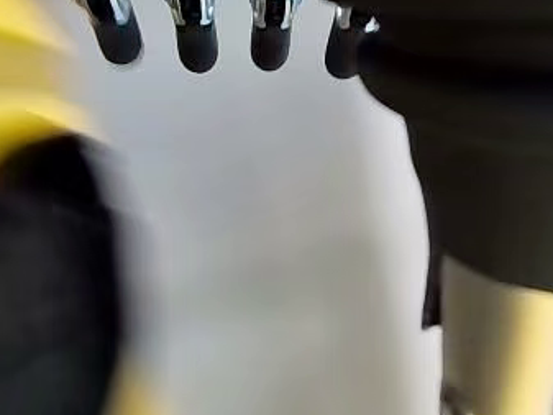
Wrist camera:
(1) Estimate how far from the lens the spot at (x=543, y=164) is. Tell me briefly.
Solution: Around 59 mm.
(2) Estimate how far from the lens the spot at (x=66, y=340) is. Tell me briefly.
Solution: Around 141 mm.
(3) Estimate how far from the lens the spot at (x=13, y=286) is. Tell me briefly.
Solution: Around 131 mm.
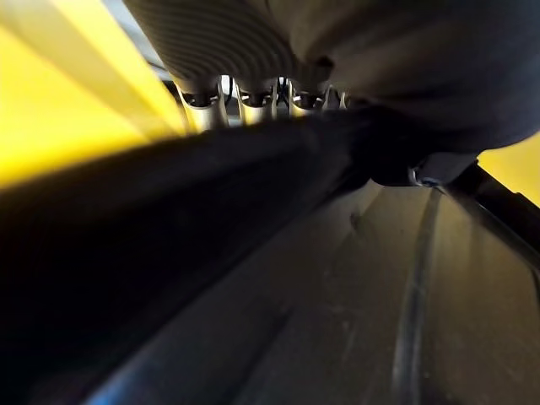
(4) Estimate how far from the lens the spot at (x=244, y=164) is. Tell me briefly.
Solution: Around 51 mm.
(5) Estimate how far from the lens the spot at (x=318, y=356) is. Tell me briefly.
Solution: Around 79 mm.
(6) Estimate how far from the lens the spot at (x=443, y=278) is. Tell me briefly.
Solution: Around 85 mm.
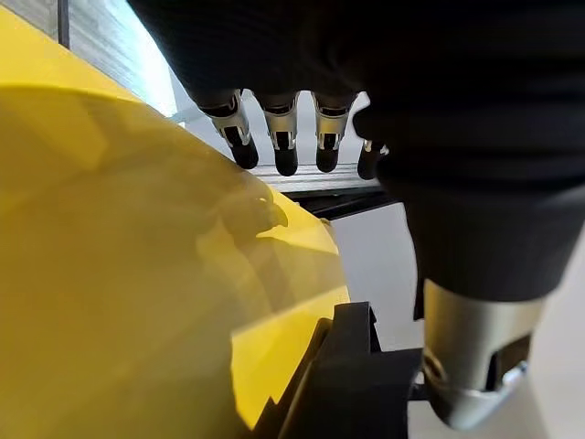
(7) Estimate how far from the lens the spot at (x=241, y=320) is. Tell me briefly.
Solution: Around 99 mm.
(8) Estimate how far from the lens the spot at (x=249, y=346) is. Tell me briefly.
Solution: Around 102 mm.
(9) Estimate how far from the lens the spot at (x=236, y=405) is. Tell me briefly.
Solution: Around 93 mm.
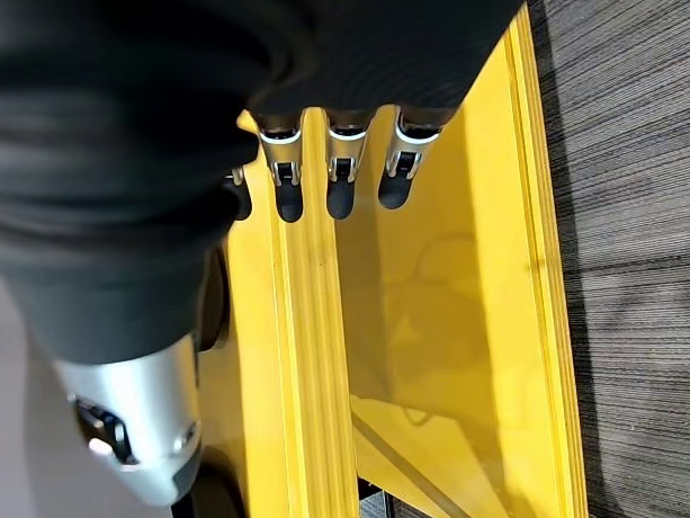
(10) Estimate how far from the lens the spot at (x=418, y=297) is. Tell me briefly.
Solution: Around 536 mm.
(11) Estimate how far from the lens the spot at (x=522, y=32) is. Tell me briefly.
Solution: Around 455 mm.
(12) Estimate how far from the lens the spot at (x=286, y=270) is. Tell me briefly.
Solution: Around 221 mm.
